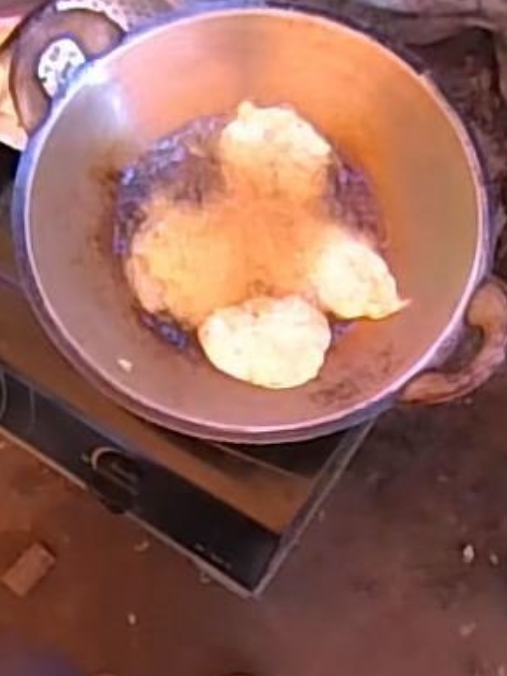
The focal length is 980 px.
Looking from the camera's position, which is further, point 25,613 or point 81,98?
point 25,613

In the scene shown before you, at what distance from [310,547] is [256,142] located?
2.284 ft

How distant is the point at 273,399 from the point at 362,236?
5.93 inches

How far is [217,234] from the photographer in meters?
0.758

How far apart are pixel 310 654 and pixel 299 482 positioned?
632 mm

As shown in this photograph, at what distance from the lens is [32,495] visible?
1321 millimetres

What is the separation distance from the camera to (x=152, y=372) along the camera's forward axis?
0.700 meters

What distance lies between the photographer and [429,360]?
2.213ft

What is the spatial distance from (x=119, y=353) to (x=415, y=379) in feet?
0.678

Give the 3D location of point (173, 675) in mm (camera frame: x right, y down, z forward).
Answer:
(-109, 463, 1291)

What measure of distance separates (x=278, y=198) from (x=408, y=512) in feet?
2.290

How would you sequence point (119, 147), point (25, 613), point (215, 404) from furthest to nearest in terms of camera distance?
point (25, 613)
point (119, 147)
point (215, 404)

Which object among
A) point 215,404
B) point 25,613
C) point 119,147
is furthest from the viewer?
point 25,613

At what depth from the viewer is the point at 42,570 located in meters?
1.309

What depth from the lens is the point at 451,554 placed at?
133.6 centimetres

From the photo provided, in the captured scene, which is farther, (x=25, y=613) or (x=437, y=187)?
(x=25, y=613)

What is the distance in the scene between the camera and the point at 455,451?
135.7 centimetres

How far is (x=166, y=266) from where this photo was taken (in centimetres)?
75.1

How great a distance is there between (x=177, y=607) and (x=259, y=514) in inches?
24.37

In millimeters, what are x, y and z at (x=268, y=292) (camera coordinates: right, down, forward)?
(11, -32, 751)

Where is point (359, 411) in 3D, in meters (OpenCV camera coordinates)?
(0.071, 0.051, 0.664)

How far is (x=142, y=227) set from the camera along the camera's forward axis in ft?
2.493
